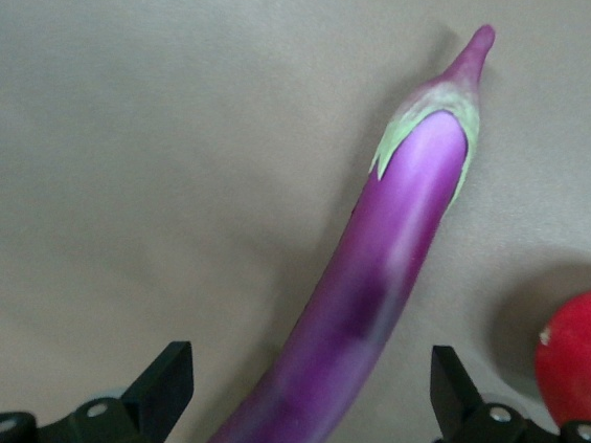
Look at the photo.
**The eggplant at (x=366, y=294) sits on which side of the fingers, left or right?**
right

